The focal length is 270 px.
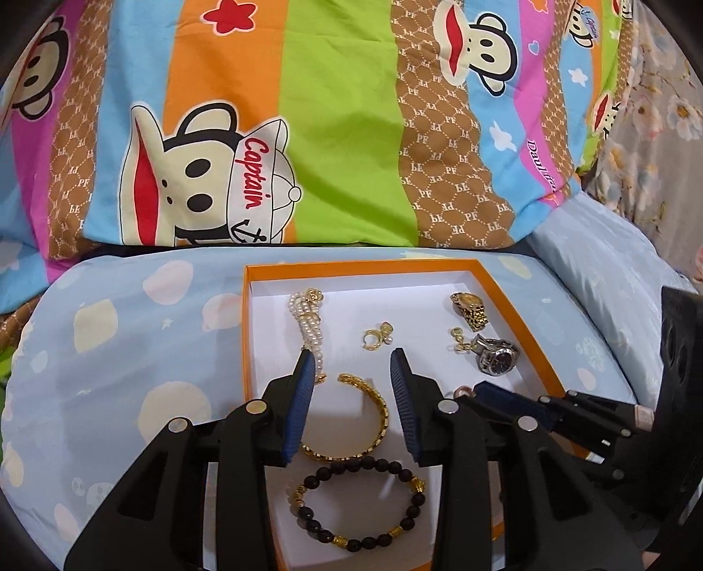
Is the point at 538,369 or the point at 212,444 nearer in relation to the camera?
the point at 212,444

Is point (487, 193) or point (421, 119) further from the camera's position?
point (487, 193)

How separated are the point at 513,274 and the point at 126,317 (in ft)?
1.30

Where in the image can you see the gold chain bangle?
(378,417)

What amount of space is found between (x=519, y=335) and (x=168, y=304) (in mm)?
283

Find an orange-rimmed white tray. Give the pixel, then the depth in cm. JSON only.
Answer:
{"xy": [425, 351], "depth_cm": 19.2}

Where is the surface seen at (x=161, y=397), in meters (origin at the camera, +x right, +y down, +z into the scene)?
(-0.118, 0.070, 0.127)

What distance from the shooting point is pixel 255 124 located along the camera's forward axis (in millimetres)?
242

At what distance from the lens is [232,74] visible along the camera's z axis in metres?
0.21

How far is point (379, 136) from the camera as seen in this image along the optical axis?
285 millimetres

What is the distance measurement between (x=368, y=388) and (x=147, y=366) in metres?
0.15

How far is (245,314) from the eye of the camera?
0.518 feet

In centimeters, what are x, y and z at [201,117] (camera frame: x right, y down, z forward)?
(-15.7, -17.5, 21.1)

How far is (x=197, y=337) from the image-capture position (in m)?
0.16

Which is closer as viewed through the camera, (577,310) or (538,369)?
(538,369)

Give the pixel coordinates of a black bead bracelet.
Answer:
(356,505)

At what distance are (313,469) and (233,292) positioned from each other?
14.0 cm

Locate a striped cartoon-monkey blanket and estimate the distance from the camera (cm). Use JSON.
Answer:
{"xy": [330, 132], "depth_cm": 26.5}

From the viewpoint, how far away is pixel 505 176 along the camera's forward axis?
344 mm

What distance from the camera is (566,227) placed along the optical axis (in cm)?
34.7

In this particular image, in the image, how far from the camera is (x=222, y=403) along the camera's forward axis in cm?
13.8

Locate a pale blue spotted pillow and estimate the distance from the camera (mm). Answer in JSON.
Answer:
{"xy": [132, 352], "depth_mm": 140}
